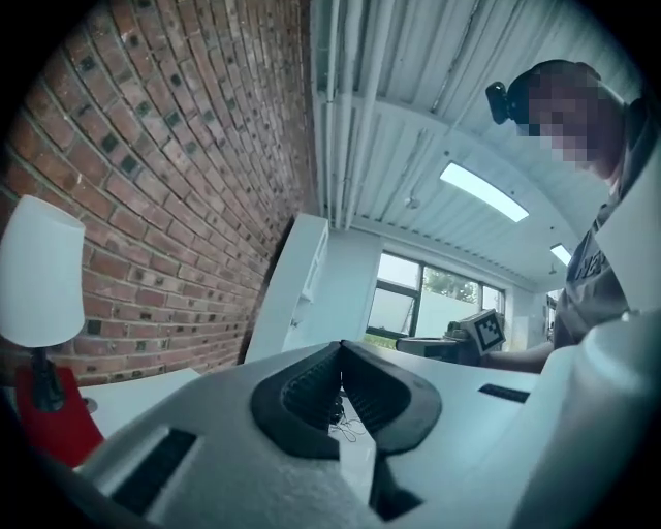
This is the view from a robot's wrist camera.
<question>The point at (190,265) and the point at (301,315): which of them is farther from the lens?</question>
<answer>The point at (301,315)</answer>
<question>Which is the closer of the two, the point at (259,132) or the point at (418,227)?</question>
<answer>The point at (259,132)</answer>
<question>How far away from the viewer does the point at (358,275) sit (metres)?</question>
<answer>2.50 m</answer>
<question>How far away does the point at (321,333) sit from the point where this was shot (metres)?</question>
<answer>2.18 m</answer>
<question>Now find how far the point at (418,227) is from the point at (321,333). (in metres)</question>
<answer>2.39 m</answer>
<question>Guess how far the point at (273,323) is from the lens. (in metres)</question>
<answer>1.03 m</answer>
